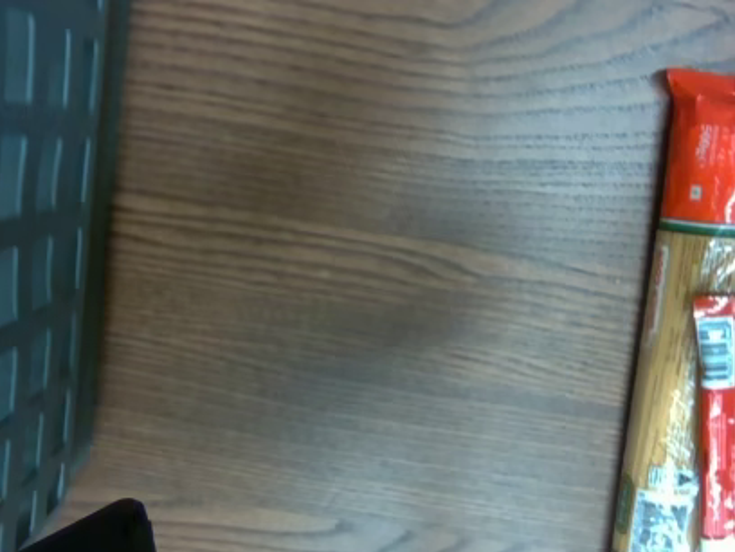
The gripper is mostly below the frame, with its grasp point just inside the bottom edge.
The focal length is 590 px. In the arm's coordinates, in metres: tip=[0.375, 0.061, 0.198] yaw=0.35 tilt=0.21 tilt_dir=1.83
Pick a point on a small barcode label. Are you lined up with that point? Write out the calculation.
Small barcode label: pixel (716, 327)
Going straight down, the gripper lands at: (444, 294)
Error right in the image ≈ 0.119 m
Error up in the image ≈ -0.006 m
Image right, in the arm's axes = (cos(yaw), sin(yaw)) = (cos(0.35), sin(0.35)) = (0.939, 0.343)
Image up, in the arm's axes = (-sin(yaw), cos(yaw)) = (-0.343, 0.939)
Move = error right × image right + error up × image up = 0.119 × (0.939, 0.343) + (-0.006) × (-0.343, 0.939) = (0.114, 0.035) m
Target = tip + move = (0.375, 0.061) + (0.114, 0.035) = (0.489, 0.096) m
Length of the move = √(0.114² + 0.035²) = 0.119 m
Lined up (within 0.02 m)? 0.119 ≥ 0.02, so no
